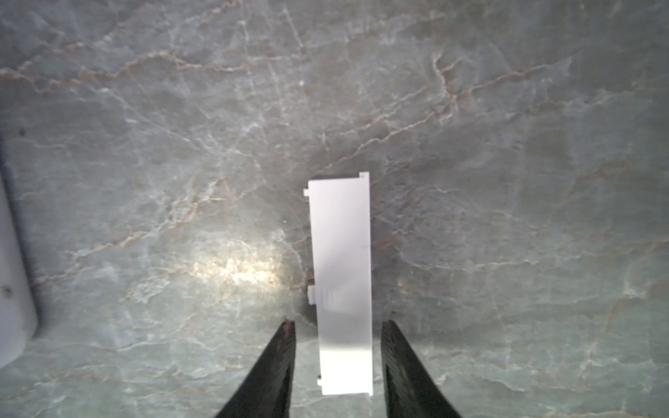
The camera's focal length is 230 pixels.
Tell me how the hand must move, in its own frame, to be at the thin white plastic strip located at x=338, y=196.
Answer: I'd say 0.0 in right, 1.9 in up and 0.8 in forward.
